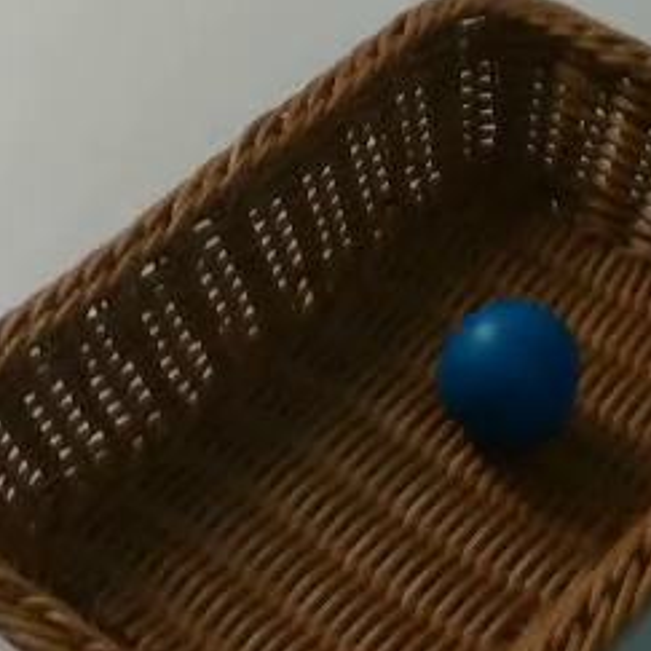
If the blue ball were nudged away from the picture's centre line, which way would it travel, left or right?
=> right
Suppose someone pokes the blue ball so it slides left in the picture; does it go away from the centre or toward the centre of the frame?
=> toward the centre
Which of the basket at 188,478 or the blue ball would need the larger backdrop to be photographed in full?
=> the basket
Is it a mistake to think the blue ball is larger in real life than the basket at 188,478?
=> yes
